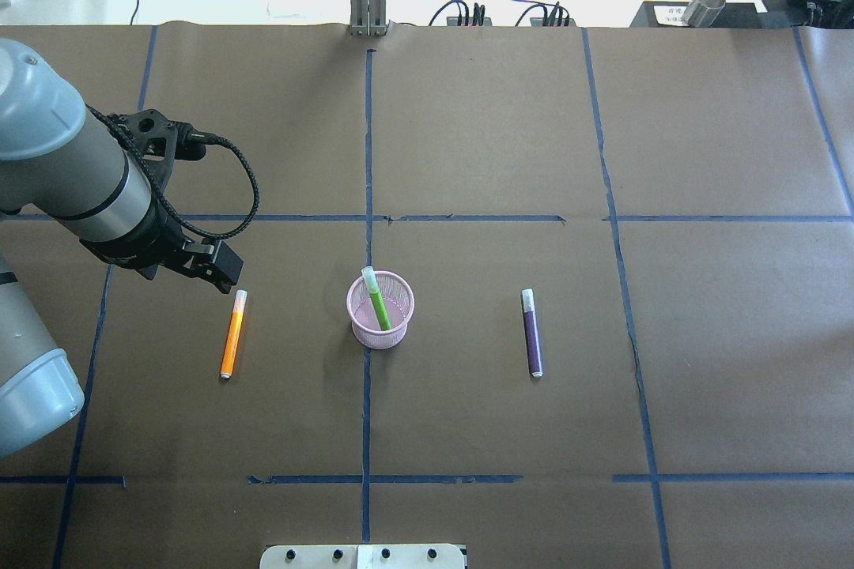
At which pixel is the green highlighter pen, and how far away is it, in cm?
(368, 275), 75.2 cm
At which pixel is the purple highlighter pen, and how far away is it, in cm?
(533, 338), 81.8 cm
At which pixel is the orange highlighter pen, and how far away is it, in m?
(239, 301), 0.841 m
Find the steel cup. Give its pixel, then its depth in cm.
(699, 13), 107.2 cm
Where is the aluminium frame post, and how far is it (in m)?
(368, 17), 0.992 m
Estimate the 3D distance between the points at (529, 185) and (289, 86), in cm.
45.8
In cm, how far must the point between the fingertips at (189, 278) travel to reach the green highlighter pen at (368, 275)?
23.7
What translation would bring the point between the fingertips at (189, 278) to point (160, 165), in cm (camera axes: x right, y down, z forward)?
2.6, -9.6, -14.7
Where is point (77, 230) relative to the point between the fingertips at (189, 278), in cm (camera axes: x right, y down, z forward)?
-2.1, -3.6, -19.2
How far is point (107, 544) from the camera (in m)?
0.720
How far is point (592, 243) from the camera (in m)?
0.888
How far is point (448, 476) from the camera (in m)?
0.760
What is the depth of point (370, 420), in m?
0.784
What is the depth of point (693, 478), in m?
0.762
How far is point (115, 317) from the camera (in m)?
0.832
